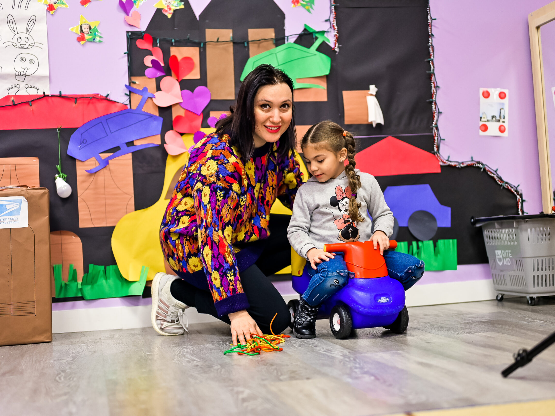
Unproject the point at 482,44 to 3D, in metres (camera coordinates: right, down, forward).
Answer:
(1.08, -0.86, 2.61)

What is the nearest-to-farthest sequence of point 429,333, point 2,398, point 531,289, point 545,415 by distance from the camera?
point 545,415 < point 2,398 < point 429,333 < point 531,289

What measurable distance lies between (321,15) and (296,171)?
91cm

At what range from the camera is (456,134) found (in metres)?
2.57

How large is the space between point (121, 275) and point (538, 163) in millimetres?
2207

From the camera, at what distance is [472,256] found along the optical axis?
8.37ft

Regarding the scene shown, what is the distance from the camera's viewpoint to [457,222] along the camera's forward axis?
2.54m

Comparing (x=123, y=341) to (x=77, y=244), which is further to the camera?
(x=77, y=244)

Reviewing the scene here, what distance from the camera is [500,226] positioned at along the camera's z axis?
94.2 inches

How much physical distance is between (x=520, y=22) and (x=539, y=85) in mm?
371

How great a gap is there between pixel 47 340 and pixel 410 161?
1.84m

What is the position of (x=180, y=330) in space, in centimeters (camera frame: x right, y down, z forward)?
(-39, 50, 202)

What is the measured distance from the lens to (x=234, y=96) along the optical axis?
2384 mm

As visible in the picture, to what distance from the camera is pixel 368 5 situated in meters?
2.50

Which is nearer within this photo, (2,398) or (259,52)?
(2,398)

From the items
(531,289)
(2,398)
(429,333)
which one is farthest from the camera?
(531,289)

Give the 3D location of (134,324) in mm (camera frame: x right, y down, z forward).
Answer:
(-647, 528, 2259)

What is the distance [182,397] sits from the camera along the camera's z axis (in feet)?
3.55

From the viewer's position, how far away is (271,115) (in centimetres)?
176

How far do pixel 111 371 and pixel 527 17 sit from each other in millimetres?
2659

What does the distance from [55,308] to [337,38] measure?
6.01 feet

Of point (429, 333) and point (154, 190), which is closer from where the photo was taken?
point (429, 333)

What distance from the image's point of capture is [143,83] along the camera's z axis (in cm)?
232
